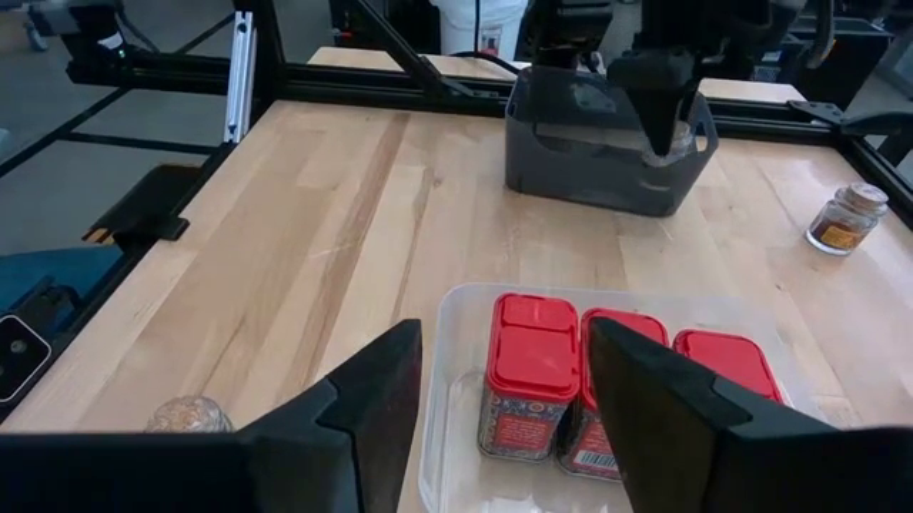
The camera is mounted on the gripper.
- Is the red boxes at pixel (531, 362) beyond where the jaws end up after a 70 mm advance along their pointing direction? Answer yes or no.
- Yes
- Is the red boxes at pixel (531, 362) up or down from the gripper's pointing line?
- You'd move down.
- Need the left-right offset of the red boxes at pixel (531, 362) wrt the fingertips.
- 2.7 cm right, roughly.
